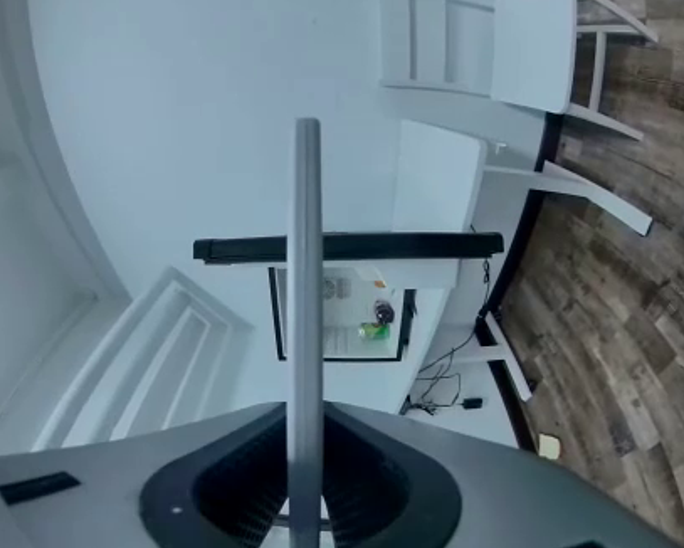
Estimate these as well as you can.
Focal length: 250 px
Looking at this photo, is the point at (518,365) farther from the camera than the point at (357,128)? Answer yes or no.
yes

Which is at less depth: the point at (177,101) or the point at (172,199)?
the point at (177,101)

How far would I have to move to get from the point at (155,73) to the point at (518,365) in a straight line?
229.8 centimetres

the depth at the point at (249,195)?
113.1 centimetres

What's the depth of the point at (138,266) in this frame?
135.2 centimetres

